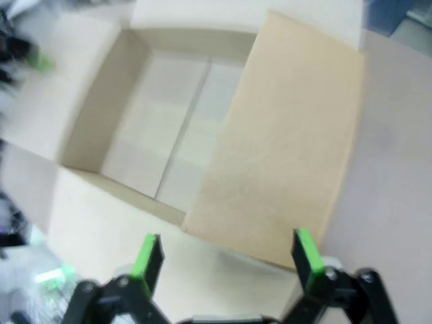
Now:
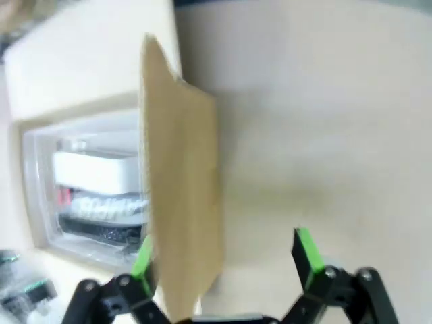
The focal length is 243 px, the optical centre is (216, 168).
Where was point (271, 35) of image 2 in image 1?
[395, 63]
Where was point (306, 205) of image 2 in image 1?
[395, 209]
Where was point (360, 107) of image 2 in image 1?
out of view
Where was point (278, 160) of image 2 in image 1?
[383, 161]
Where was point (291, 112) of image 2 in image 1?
[400, 126]
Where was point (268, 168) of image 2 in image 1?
[374, 165]
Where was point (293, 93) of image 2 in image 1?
[405, 112]
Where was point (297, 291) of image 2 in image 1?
hidden
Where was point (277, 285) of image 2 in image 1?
hidden
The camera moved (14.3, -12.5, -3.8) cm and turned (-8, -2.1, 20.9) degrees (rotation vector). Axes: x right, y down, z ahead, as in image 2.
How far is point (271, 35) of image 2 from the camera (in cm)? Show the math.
Match in image 1: (395, 63)
Lens distortion: too large to triangulate
Depth ≈ 29.2 cm
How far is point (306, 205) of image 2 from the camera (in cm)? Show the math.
Match in image 1: (395, 209)
Lens distortion: too large to triangulate
Depth ≈ 30.5 cm
